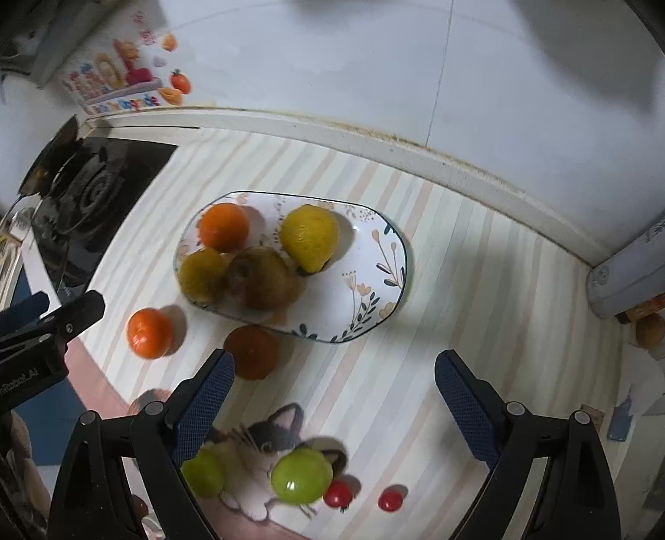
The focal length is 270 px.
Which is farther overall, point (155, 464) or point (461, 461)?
point (461, 461)

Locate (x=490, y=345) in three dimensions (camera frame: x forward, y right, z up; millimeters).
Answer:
(253, 175, -82)

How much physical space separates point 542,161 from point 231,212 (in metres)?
0.363

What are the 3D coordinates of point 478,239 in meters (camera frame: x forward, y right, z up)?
(0.300, 0.182, 0.040)

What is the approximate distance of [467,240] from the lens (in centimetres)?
30.1

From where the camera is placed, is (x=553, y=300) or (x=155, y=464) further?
(x=553, y=300)

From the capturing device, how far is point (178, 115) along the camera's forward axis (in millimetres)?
426

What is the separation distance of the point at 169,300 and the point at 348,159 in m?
0.313

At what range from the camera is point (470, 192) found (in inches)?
12.47

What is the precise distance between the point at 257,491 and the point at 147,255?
354mm

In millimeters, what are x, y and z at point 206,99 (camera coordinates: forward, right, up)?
(378, -229, 313)

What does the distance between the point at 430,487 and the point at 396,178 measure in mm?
381

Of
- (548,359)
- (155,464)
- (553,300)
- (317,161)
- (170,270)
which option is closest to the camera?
(155,464)

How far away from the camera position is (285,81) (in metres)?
0.295

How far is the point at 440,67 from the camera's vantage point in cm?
19.5

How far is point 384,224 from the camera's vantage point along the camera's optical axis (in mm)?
286

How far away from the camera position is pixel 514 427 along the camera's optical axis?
2.22 inches

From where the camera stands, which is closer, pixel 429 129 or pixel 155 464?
pixel 155 464

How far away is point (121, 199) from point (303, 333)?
45.8cm

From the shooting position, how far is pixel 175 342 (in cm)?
28.5

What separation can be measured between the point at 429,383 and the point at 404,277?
0.113 meters

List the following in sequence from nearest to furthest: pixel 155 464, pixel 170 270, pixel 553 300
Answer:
pixel 155 464, pixel 553 300, pixel 170 270

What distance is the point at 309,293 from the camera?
0.286 m
